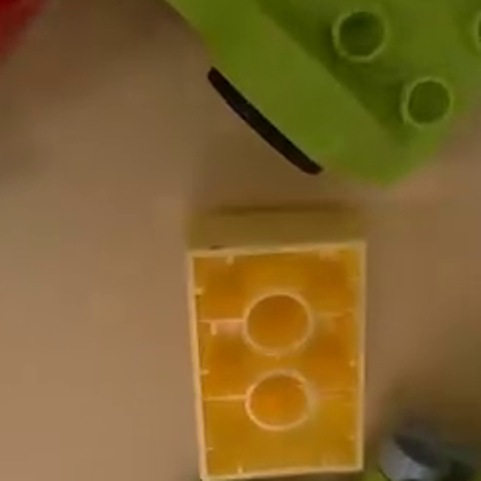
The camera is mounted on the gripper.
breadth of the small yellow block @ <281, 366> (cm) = 3
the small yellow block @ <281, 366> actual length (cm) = 5
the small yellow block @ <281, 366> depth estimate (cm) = 15
